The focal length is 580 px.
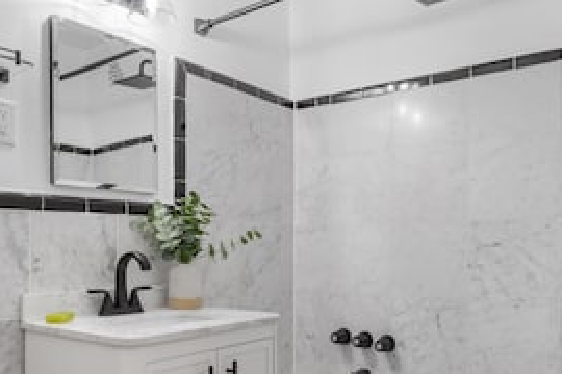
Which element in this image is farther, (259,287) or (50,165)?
(259,287)

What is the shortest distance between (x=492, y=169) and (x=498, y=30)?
21.9 inches

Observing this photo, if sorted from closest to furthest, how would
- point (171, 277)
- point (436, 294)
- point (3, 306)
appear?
point (3, 306)
point (171, 277)
point (436, 294)

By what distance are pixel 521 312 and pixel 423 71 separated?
1082mm

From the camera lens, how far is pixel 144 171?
6.95ft

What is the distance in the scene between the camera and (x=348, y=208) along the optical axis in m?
2.73

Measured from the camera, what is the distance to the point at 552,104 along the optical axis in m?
2.27

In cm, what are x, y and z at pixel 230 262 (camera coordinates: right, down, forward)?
(-22, 33, 247)

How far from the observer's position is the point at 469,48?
98.2 inches

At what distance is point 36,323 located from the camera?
1.63 metres

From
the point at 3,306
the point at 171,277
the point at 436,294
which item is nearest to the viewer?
the point at 3,306

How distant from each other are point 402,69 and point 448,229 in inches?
29.2

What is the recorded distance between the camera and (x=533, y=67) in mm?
2328

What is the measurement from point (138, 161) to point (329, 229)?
1061 mm

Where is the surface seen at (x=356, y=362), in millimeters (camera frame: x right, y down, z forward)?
(344, 815, 2632)

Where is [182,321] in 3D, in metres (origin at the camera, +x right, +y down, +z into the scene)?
(-0.32, 0.43, 1.80)

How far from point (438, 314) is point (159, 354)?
1367mm

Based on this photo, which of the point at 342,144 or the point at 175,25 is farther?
the point at 342,144

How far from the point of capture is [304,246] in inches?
112

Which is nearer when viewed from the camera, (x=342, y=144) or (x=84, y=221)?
(x=84, y=221)

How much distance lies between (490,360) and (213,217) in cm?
123

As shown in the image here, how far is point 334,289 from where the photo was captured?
108 inches

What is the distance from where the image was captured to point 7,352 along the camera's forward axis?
160cm
